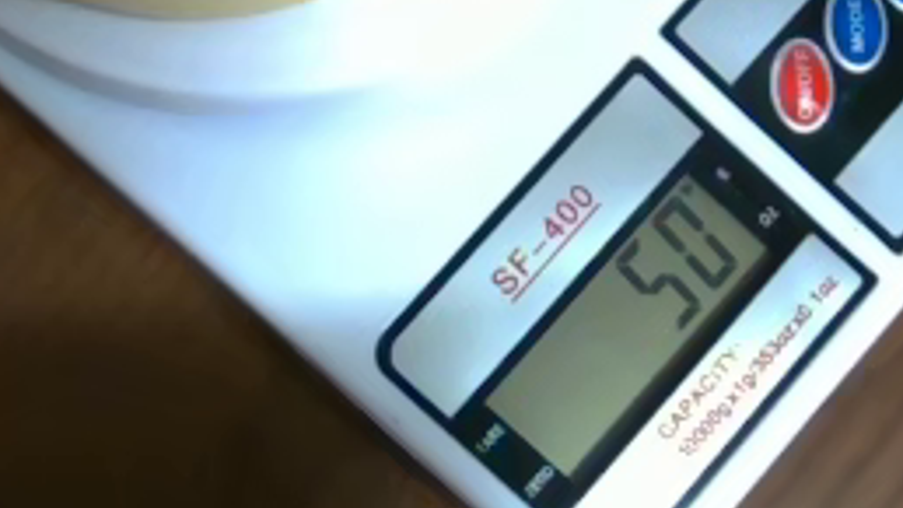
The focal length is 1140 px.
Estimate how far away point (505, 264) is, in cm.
18.0
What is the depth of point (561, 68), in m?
0.183
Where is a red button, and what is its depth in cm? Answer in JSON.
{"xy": [803, 64], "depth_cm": 18.9}
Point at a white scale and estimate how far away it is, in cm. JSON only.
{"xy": [582, 176], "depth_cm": 18.2}
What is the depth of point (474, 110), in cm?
18.2
